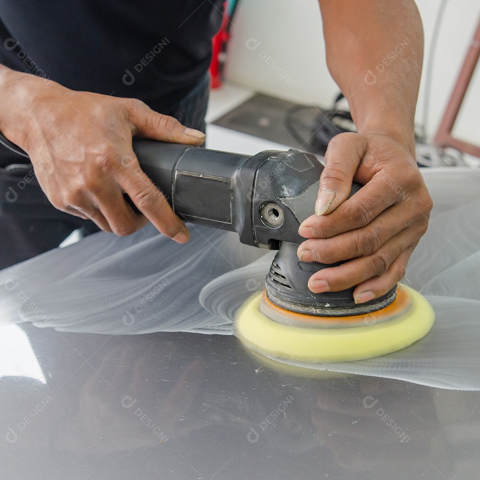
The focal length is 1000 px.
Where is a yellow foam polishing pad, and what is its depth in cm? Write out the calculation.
Location: (333, 333)
Edge pixels: (237, 337), (431, 327)
Size in the image = sqrt((431 - 237)^2 + (337 - 327)^2) = 194 px
Actual size: about 16.5 cm
Depth = focal length * actual size / size in the image = 1000 * 16.5 / 194 = 85.1 cm
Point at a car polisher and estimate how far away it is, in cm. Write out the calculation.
Location: (274, 225)
Edge pixels: (146, 139), (379, 353)
Size in the image = sqrt((379 - 146)^2 + (353 - 139)^2) = 316 px
Actual size: about 27.0 cm
Depth = focal length * actual size / size in the image = 1000 * 27.0 / 316 = 85.4 cm
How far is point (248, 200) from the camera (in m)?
0.83
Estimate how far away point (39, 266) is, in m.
0.99
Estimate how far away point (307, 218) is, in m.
0.82
